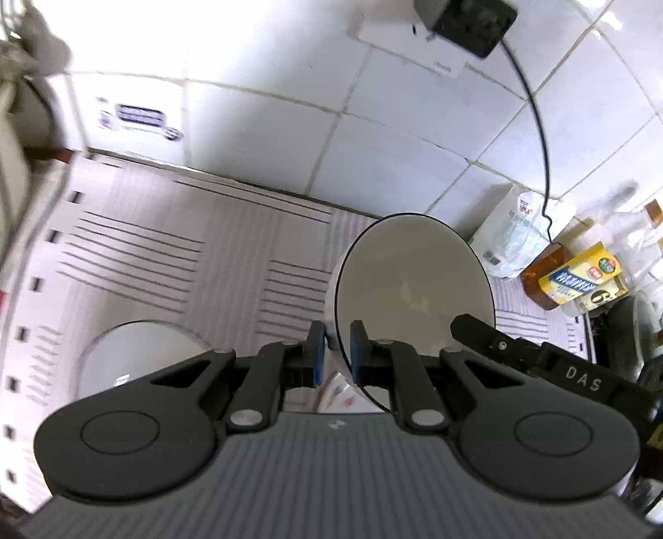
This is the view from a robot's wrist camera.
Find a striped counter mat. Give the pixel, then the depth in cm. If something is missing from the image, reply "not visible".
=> <165, 248>, 27.6 centimeters
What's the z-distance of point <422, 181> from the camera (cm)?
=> 32.8 centimeters
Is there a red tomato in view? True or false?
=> false
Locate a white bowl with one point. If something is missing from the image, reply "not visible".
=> <414, 285>
